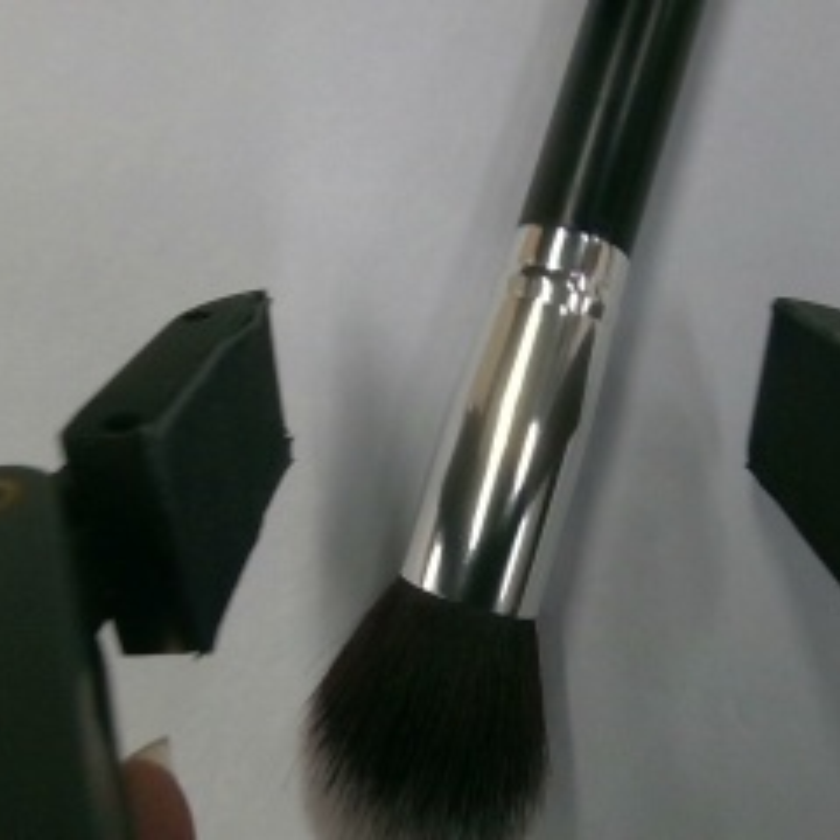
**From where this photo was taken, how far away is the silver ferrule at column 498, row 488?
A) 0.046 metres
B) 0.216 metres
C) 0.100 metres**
C

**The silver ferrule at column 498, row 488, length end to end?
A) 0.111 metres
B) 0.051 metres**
B

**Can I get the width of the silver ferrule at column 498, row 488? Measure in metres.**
0.018 metres.

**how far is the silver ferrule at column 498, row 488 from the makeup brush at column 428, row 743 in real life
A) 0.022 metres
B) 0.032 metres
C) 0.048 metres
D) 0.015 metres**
B

